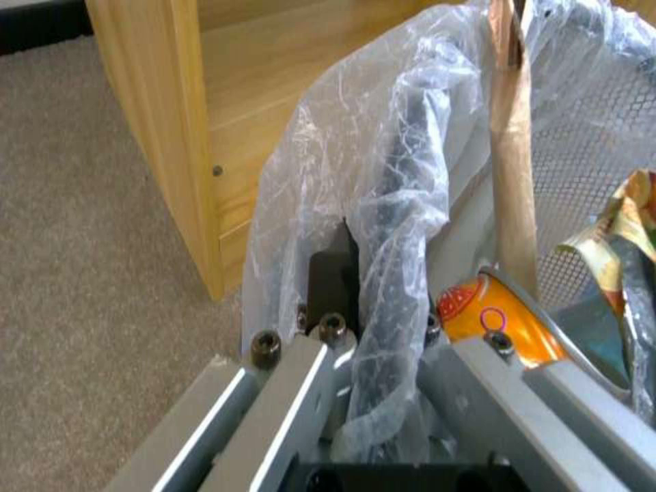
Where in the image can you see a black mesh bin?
[588,164]

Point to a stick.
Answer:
(512, 178)

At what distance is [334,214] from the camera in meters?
0.148

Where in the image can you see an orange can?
(501, 324)

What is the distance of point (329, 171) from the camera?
0.491 ft
